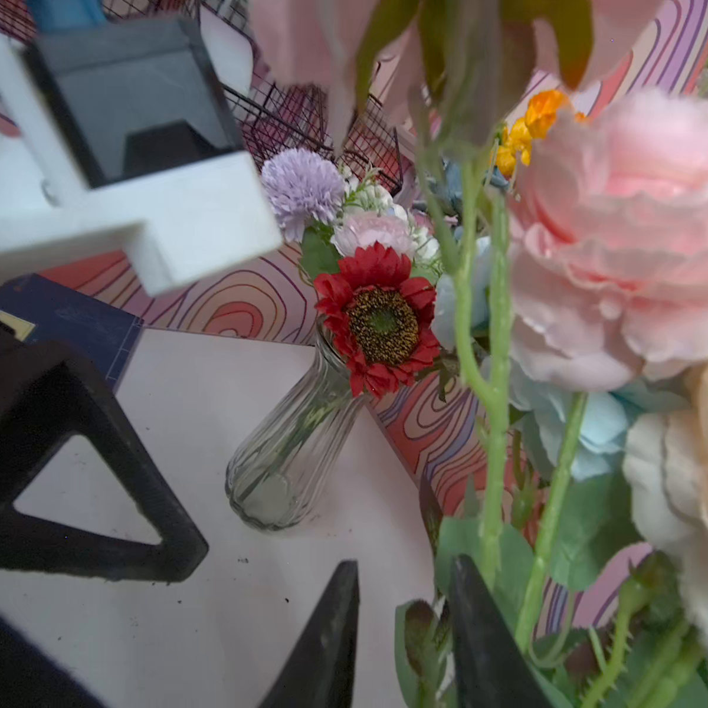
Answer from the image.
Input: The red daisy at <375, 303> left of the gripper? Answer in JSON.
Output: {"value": true}
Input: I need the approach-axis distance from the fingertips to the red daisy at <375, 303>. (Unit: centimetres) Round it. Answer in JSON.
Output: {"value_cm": 20}
